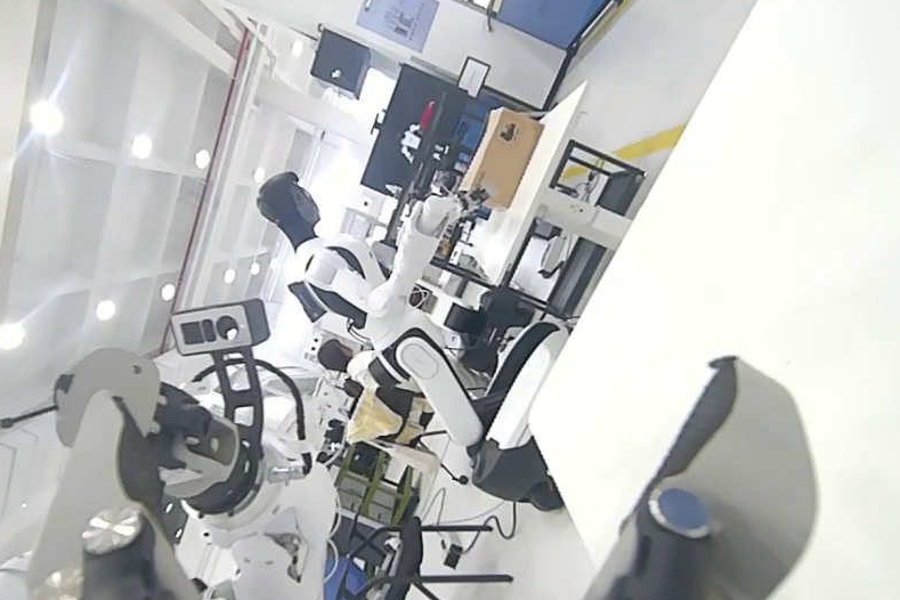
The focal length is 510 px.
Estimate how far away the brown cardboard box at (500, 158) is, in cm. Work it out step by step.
True span ≈ 31.8 cm
Edge pixels: (487, 192), (519, 112)
Apparent span = sqrt((519 - 487)^2 + (192 - 112)^2) = 86 px
Depth = focal length * true span / apparent span = 510 * 31.8 / 86 = 188.6 cm
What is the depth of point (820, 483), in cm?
24.8
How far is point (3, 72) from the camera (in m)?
3.150
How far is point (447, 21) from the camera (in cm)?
467.2
